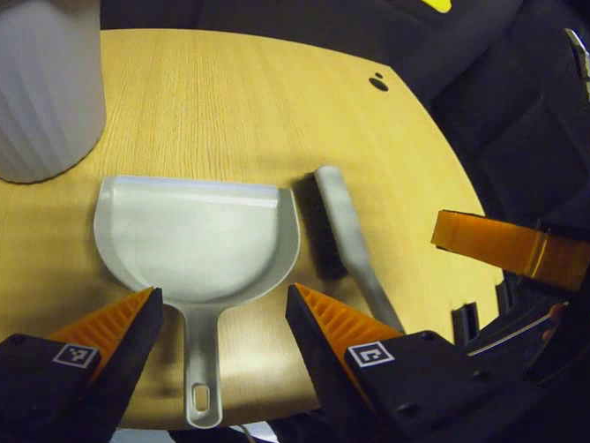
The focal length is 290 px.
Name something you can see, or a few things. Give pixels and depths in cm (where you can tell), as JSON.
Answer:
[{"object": "grey dustpan", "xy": [195, 244], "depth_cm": 23.9}, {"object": "white ribbed garbage bin", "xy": [21, 85]}, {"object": "small broom", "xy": [352, 244]}, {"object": "wooden desktop", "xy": [220, 93]}]

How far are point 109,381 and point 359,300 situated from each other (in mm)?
248

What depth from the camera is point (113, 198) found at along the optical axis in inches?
8.62

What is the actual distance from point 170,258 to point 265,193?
116mm

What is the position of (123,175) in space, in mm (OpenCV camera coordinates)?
(-161, -49, 227)

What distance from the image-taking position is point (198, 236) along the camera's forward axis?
0.243 meters

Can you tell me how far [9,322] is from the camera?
0.135 meters

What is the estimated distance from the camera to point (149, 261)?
0.215 metres

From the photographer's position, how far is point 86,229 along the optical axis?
20.5 centimetres

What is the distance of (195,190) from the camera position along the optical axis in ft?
0.826

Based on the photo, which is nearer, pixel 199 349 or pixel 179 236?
pixel 199 349

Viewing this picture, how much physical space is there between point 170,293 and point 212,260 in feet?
0.163

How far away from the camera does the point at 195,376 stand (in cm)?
14.4

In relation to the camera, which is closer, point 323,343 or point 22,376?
point 22,376

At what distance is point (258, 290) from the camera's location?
0.747 ft

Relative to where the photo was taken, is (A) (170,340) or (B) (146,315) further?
(A) (170,340)

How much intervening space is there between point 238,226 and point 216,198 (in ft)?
0.124

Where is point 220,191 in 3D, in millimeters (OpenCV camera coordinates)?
(-71, -33, 260)
